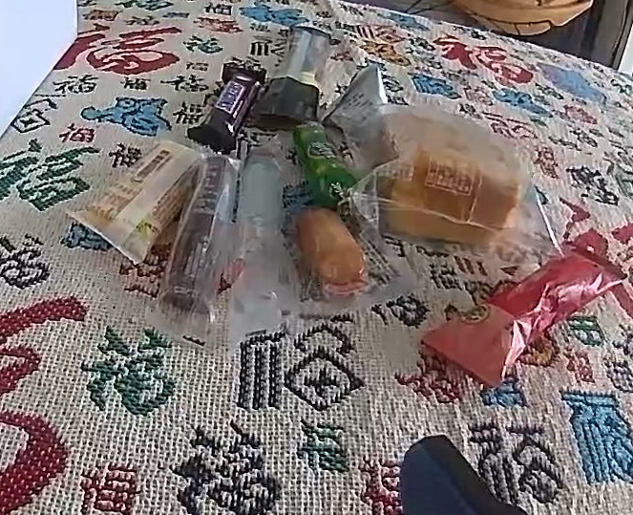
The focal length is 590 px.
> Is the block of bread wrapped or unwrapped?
The bread is wrapped in a clear plastic bag.
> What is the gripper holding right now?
Nothing
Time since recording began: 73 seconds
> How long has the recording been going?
73 seconds
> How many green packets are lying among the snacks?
There is one green packet.
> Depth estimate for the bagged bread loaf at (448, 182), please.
286mm
